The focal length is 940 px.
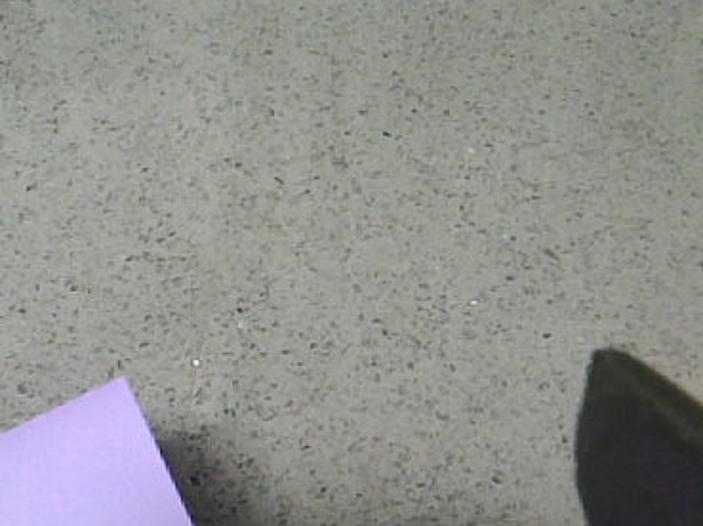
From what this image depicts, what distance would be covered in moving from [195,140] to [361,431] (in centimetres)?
13.3

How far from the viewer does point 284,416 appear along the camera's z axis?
318 mm

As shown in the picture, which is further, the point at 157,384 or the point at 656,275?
the point at 656,275

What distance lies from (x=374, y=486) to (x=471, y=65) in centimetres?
18.5

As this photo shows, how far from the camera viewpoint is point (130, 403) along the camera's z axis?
0.827 ft

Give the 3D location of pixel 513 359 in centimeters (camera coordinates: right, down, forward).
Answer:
(5.6, 3.3, 33.7)

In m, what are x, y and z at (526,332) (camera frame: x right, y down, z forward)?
(0.061, 0.024, 0.342)

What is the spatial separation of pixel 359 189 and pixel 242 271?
0.058m

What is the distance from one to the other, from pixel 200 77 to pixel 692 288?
0.207 metres

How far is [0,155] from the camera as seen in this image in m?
0.357

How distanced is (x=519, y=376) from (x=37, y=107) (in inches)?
8.40

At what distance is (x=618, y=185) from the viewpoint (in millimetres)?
378

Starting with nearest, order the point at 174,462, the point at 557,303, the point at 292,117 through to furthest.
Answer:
the point at 174,462 < the point at 557,303 < the point at 292,117

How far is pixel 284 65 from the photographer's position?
0.393 meters

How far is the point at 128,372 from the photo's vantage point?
0.320 m

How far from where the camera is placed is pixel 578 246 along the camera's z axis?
36.2cm

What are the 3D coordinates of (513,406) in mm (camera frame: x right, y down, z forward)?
(54, 48, 328)

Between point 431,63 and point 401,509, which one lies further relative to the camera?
point 431,63

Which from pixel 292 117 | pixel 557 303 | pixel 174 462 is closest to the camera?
pixel 174 462

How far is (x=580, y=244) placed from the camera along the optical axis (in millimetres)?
362

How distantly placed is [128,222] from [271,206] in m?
0.055

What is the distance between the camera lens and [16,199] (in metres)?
0.348

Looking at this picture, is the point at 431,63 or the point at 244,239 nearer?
the point at 244,239
